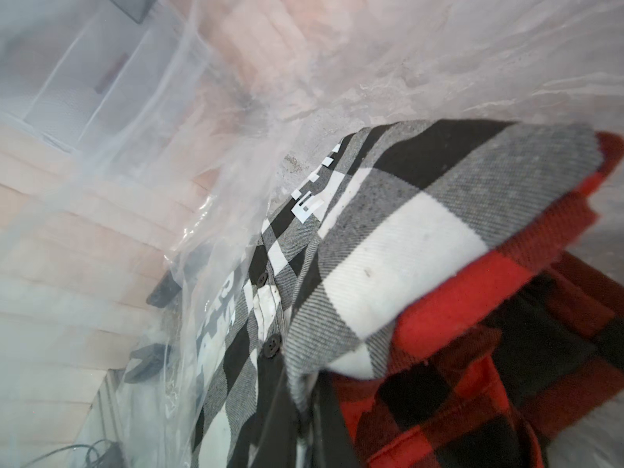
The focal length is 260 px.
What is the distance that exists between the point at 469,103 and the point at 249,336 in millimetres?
280

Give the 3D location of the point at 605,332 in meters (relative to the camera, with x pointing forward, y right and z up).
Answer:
(0.137, 0.148, -0.046)

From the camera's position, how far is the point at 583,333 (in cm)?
14.3

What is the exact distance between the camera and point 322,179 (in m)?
0.24

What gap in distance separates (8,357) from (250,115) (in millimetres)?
684

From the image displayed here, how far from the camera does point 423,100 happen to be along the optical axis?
0.962 feet

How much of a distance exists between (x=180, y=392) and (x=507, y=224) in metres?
0.45

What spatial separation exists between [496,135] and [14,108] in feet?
2.22

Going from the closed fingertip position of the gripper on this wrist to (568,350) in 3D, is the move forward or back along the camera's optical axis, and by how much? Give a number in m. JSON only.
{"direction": "forward", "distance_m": 0.047}

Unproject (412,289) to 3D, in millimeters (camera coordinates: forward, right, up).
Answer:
(70, 26, -13)

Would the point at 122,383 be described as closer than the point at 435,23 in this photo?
No

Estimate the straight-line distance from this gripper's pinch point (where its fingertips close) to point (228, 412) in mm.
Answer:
130

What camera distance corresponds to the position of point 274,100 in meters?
0.60

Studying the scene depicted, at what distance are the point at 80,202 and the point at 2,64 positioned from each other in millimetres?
230

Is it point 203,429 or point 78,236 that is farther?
point 78,236

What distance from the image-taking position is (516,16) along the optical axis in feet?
0.84

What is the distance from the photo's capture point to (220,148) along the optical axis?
0.68 metres

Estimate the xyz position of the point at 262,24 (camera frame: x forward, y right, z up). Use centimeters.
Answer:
(54.8, -10.5, 41.5)

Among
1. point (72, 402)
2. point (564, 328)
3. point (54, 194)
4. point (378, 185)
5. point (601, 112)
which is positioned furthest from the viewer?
point (72, 402)

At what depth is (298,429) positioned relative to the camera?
0.228 ft

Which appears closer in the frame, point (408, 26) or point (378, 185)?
point (378, 185)

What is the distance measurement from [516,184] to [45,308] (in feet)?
2.45

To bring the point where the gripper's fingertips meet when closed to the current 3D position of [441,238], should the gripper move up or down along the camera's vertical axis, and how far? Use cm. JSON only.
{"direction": "up", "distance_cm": 4.9}

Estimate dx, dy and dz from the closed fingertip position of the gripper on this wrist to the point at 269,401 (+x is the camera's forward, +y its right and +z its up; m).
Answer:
(0.059, -0.023, -0.042)

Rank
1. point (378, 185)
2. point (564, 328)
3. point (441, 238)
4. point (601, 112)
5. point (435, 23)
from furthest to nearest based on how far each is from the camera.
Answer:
1. point (435, 23)
2. point (601, 112)
3. point (564, 328)
4. point (378, 185)
5. point (441, 238)

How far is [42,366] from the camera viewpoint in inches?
20.25

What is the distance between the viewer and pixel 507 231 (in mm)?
62
